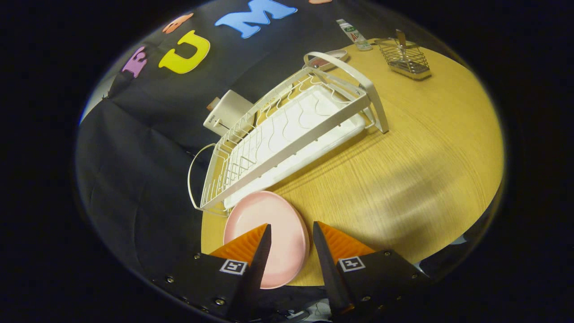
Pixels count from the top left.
What depth does the camera see the spot at pixel (397, 250) at, in centimeters? 9.0 centimeters
So how far away from us is the white dish rack at (287, 134) in this picture, in centimeters? 34.7 centimeters
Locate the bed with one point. Not in the image
